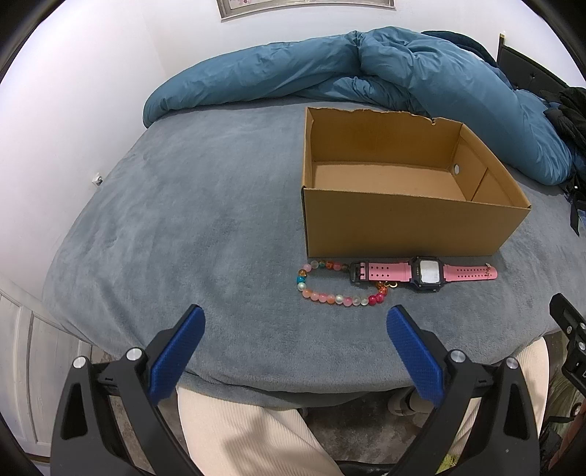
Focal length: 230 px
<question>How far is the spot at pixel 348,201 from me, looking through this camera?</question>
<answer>0.198 m</answer>
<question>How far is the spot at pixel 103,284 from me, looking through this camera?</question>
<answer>0.268 m</answer>
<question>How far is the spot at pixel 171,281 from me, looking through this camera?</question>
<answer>0.269 m</answer>
